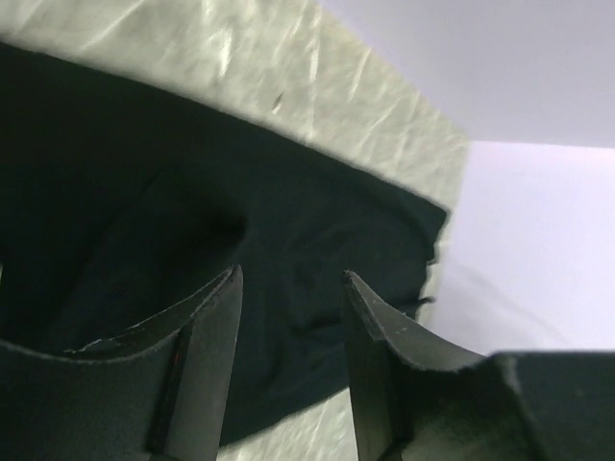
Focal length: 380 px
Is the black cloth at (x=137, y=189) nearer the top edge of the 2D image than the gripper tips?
Yes.
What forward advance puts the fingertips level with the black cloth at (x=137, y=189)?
It's 0.066 meters.
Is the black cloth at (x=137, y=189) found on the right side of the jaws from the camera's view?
No
